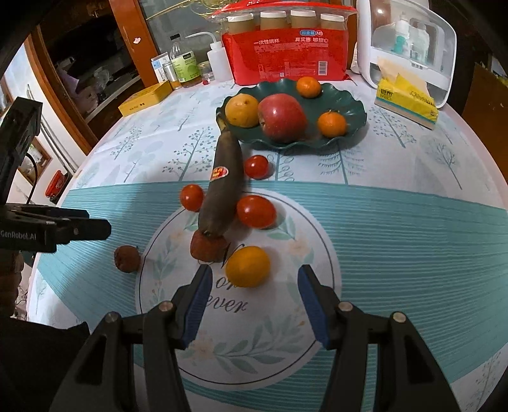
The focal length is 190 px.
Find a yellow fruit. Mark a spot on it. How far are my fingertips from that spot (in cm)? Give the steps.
Where the fingertips would meet: at (256, 271), depth ≈ 12.9 cm
Yellow fruit: at (247, 268), depth ≈ 14.1 cm
Ahead = object depth − fingertip depth = 14.1 − 12.9 = 1.2 cm
Right of the fingertips ≈ -0.6 cm
Down from the fingertips ≈ 0.1 cm
Straight-line distance = √(ahead² + right² + down²) = √(1.2² + (-0.6)² + 0.1²) = 1.3 cm
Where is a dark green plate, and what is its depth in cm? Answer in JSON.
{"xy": [332, 99], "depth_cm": 28.5}
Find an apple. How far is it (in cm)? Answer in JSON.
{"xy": [283, 120], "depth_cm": 19.7}
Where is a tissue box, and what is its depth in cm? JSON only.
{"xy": [156, 93], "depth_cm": 44.0}
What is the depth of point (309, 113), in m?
0.272
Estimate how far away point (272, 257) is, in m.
0.168
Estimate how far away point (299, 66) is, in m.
0.334
